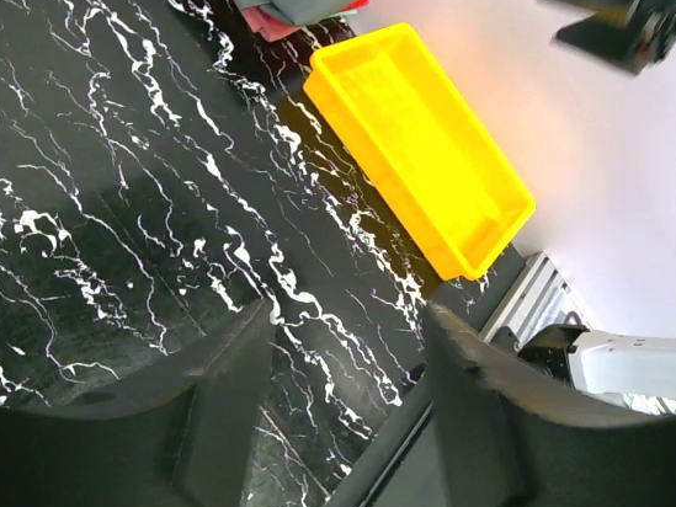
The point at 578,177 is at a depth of 761 mm.
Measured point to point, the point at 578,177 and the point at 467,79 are 242 mm apart.
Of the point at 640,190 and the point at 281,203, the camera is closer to the point at 281,203.
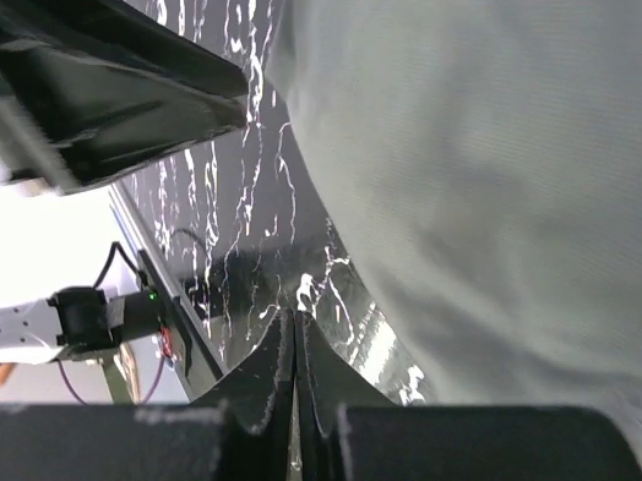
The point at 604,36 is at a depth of 144 mm.
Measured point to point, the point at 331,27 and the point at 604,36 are 137 mm apart.
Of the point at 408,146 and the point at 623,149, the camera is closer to the point at 623,149.
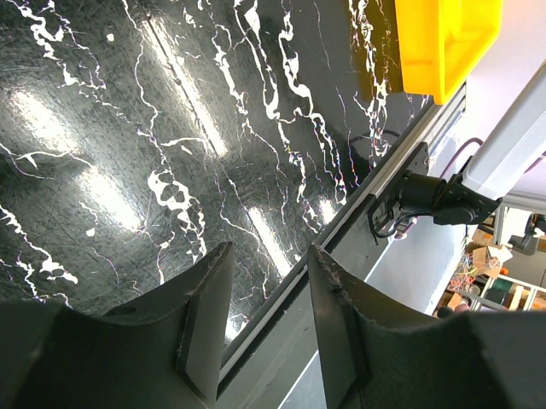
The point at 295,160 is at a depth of 357 mm.
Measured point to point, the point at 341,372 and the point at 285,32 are 305 mm apart.
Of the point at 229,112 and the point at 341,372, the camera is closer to the point at 341,372.
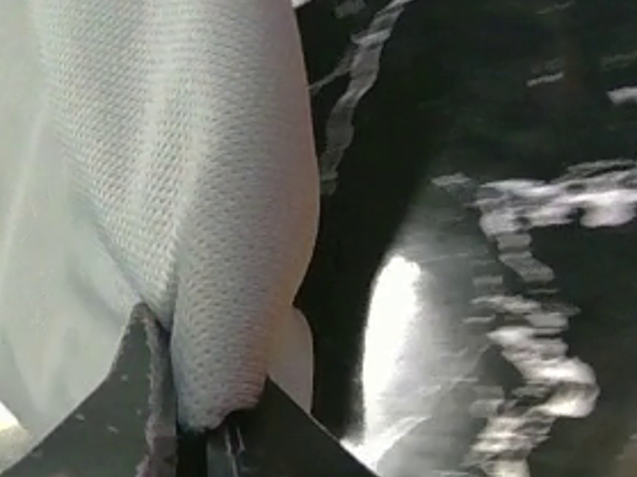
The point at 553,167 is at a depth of 258 mm.
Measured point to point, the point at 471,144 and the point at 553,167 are 23 mm apart.
